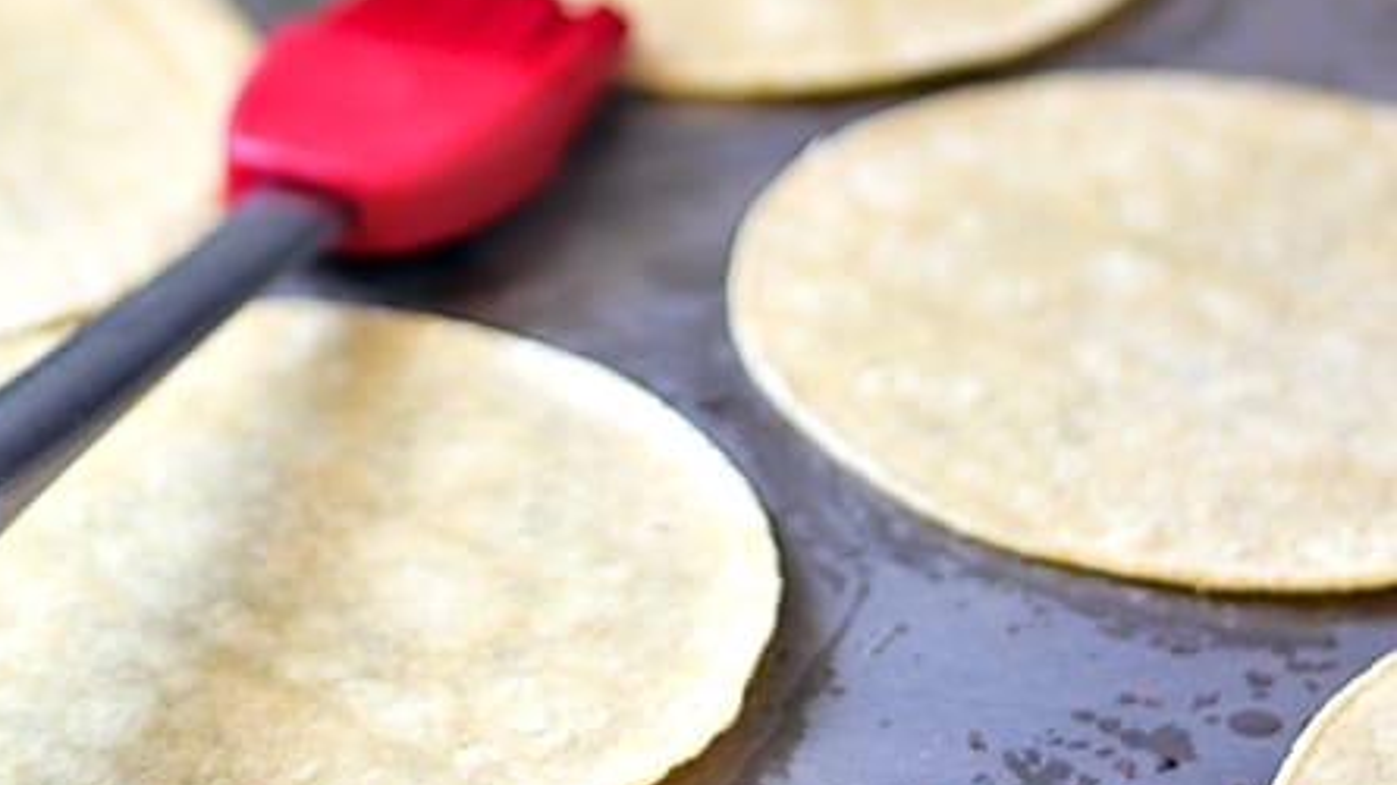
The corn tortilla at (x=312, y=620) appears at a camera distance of 33.2 inches.
